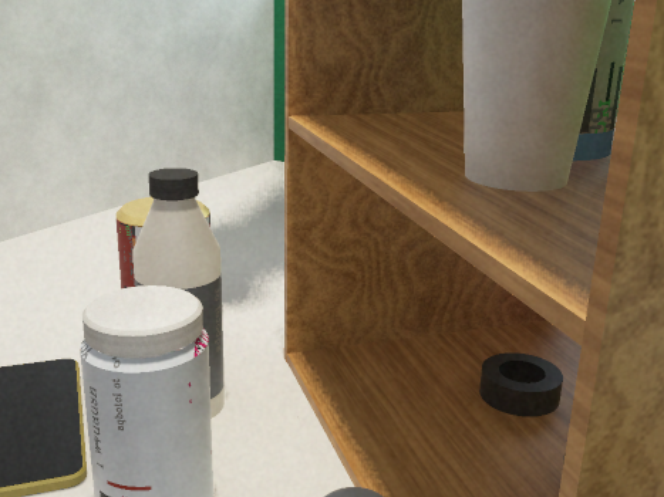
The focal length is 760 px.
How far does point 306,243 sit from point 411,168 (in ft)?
0.599

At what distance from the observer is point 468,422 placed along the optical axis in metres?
0.497

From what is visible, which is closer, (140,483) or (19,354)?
(140,483)

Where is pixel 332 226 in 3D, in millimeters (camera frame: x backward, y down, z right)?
(-558, -16, 0)

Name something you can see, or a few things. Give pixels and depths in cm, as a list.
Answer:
- cup [531, 56]: 32.5 cm
- phone [20, 433]: 47.5 cm

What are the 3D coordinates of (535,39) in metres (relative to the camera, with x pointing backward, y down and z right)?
(-0.322, -0.090, 0.087)

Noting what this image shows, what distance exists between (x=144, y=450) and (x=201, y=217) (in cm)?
15.5

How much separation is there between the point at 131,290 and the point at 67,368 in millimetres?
183

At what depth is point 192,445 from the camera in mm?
391

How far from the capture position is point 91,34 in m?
0.871

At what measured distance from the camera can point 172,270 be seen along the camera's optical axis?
0.463 meters

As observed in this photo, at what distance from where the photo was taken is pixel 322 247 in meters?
0.561

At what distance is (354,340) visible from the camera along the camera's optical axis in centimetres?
59.7

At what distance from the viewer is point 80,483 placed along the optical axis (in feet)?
1.454

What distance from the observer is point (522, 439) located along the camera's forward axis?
0.480 metres

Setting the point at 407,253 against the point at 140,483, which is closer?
the point at 140,483

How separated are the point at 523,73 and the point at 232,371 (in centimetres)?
33.5
